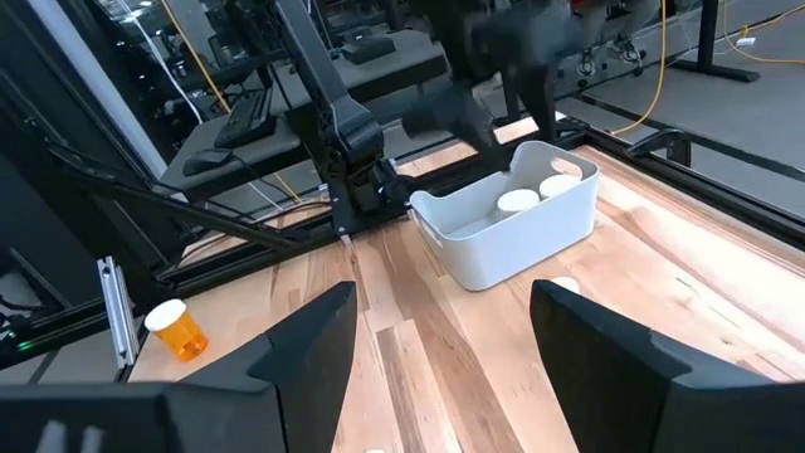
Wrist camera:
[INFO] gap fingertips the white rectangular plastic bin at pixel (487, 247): 31.3 centimeters
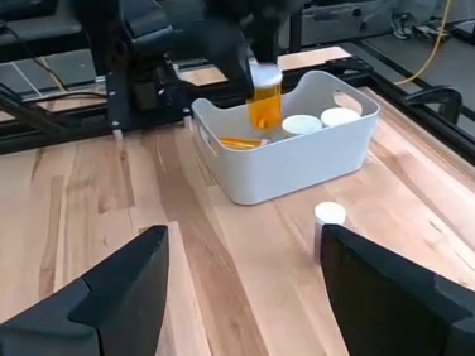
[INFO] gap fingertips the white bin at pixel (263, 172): 32.7 centimeters
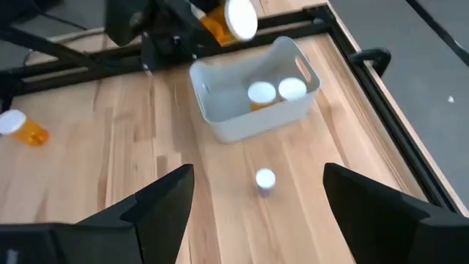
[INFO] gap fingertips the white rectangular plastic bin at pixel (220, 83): 36.5 centimeters
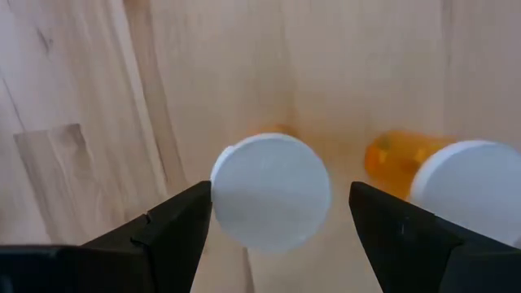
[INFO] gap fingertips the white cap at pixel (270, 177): 1.6 centimeters
